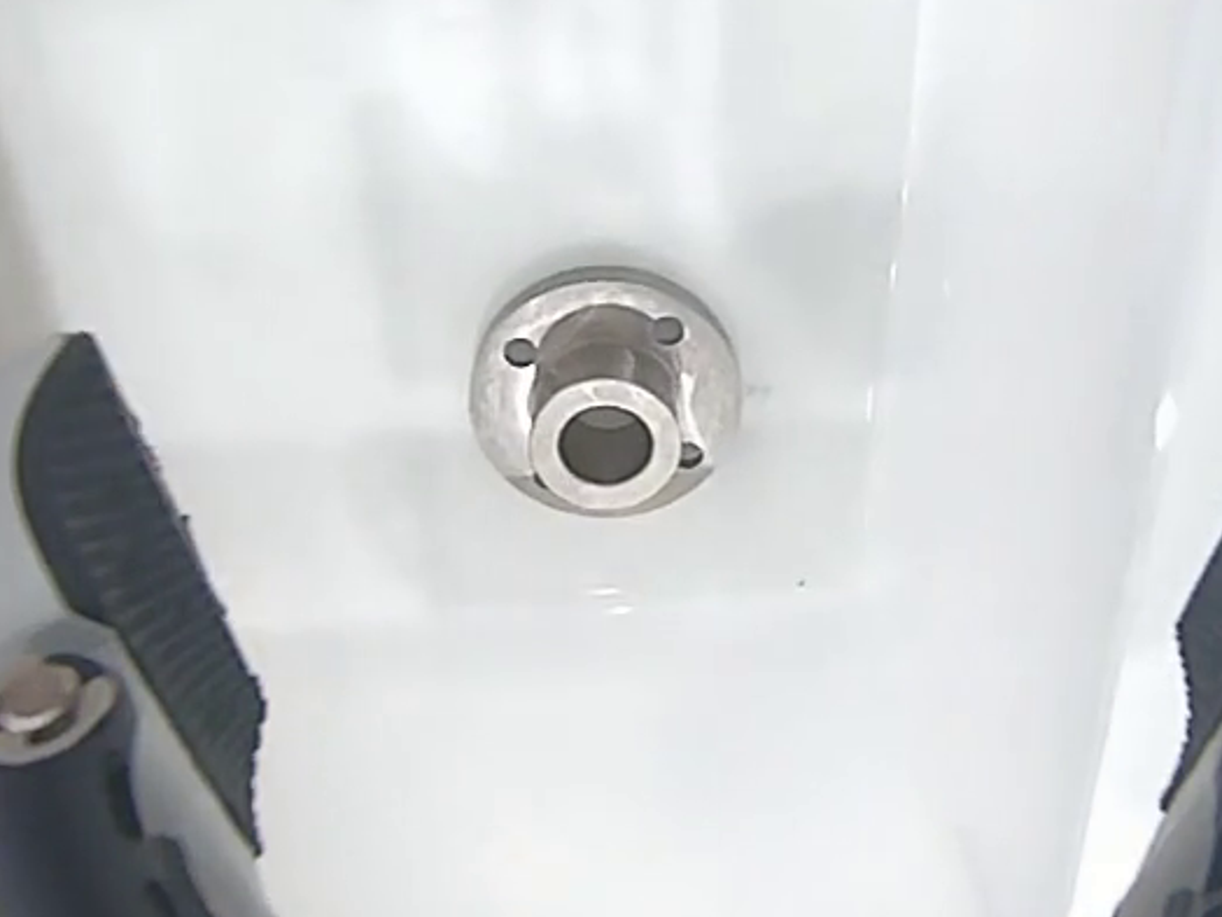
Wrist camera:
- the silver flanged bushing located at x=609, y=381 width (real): 5.4 cm
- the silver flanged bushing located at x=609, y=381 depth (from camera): 21.4 cm
